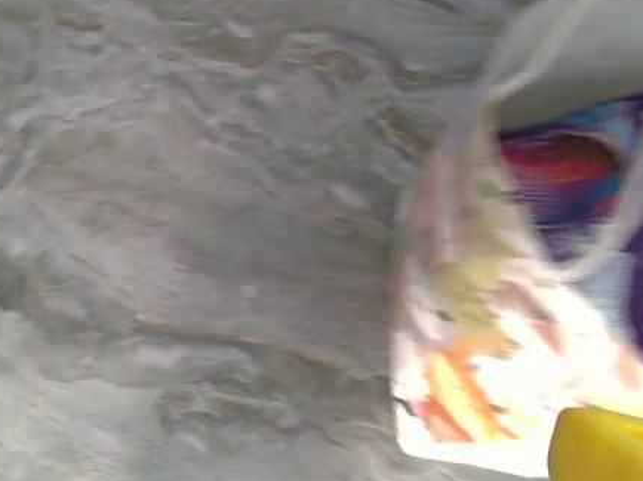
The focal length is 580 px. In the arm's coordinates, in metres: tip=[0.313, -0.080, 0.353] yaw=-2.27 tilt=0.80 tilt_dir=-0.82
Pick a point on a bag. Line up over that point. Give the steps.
Bag: at (534, 255)
Going straight down, the gripper lands at: (196, 440)
Offset right in the image: about 0.114 m
Offset up in the image: about 0.063 m
Image right, in the arm's axes = (cos(yaw), sin(yaw)) = (cos(-2.27), sin(-2.27)) = (-0.644, -0.765)
Image up, in the arm's axes = (-sin(yaw), cos(yaw)) = (0.765, -0.644)
Move = offset right * image right + offset up * image up = 0.114 * (-0.644, -0.765) + 0.063 * (0.765, -0.644) = (-0.025, -0.128) m
Goal = tip + move = (0.313, -0.080) + (-0.025, -0.128) = (0.288, -0.208) m
Length of the move = sqrt((-0.025)^2 + (-0.128)^2) = 0.130 m
Lined up before the move (within 0.02 m)? 0.130 >= 0.02, so no
